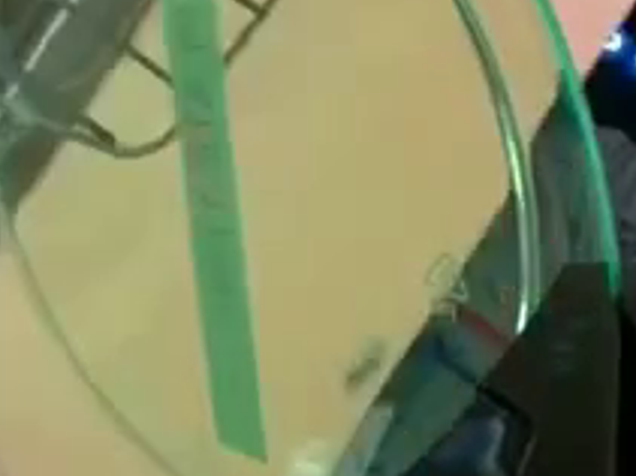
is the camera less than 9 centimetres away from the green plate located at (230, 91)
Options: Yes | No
No
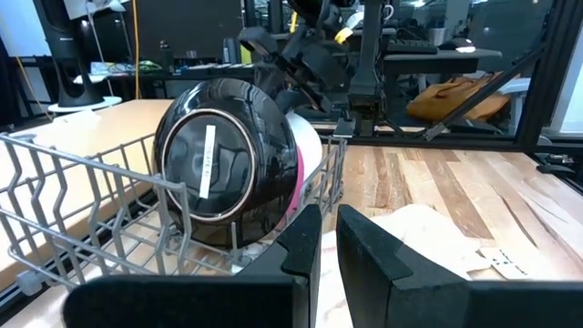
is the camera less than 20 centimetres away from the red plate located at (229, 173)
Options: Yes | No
No
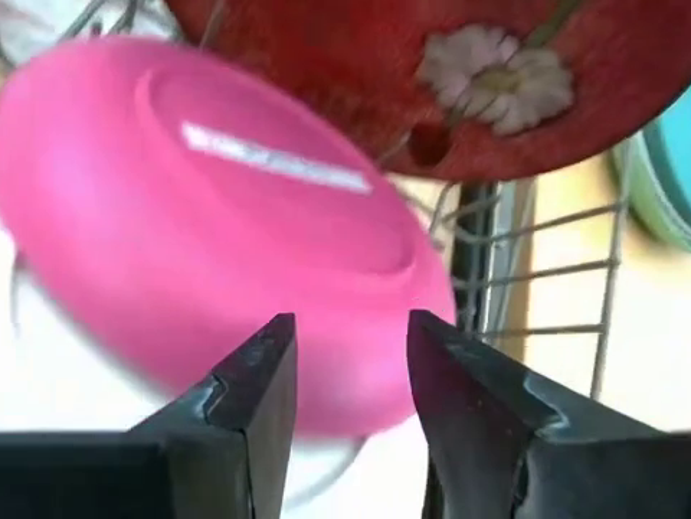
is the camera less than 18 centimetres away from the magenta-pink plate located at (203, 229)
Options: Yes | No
Yes
